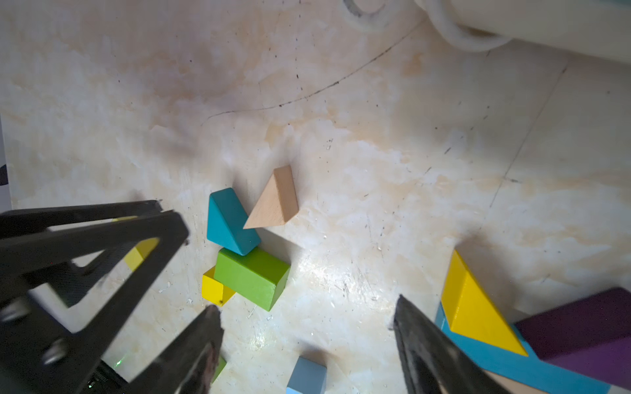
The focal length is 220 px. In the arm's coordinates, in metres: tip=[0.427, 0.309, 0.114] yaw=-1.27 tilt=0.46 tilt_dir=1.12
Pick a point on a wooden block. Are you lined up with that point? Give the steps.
Wooden block: at (274, 209)
Going straight down, the gripper lands at: (349, 238)
Gap right in the picture ≈ -0.053 m
Gap up in the picture ≈ 0.025 m
Picture right, in the arm's axes = (cos(yaw), sin(yaw)) = (cos(-1.27), sin(-1.27)) = (0.296, -0.955)
Picture up, in the arm's axes = (-sin(yaw), cos(yaw)) = (0.955, 0.296)
Move = gap right * picture right + gap up * picture up = -0.053 * (0.296, -0.955) + 0.025 * (0.955, 0.296) = (0.008, 0.058) m
Goal = tip + move = (0.427, 0.309) + (0.008, 0.058) = (0.435, 0.367) m
Distance to move = sqrt(0.008^2 + 0.058^2) = 0.059 m
Lined up (within 0.02 m)? 0.059 >= 0.02, so no
